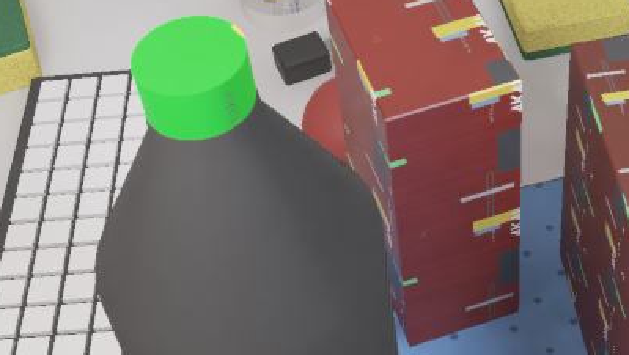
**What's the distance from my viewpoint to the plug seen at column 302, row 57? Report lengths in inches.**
About 28.4 in.

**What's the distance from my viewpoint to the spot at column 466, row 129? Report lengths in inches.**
About 19.3 in.

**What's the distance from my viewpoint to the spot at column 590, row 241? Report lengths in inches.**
About 20.9 in.

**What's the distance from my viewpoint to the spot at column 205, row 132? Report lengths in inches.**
About 11.8 in.

